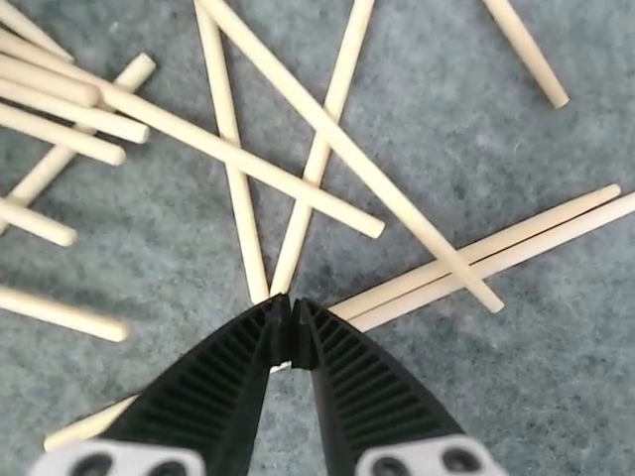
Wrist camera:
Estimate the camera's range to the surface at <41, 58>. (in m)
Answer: 0.13
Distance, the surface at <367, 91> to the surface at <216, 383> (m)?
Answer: 0.10
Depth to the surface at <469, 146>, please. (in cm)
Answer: 15
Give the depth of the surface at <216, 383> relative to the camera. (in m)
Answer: 0.09
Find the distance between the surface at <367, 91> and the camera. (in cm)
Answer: 14
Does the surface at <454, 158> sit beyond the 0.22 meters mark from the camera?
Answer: no
